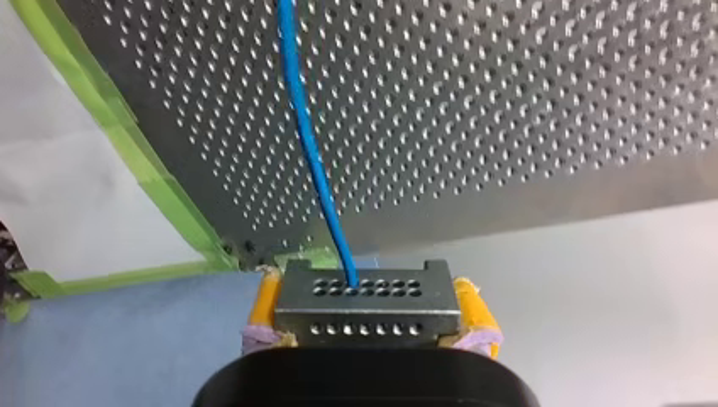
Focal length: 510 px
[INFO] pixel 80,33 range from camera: 0.411 metres.
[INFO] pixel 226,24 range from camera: 0.391 metres.
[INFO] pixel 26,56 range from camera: 0.438 metres.
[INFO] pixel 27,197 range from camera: 0.590 metres.
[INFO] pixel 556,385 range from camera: 0.816 metres.
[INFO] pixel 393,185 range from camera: 0.484 metres.
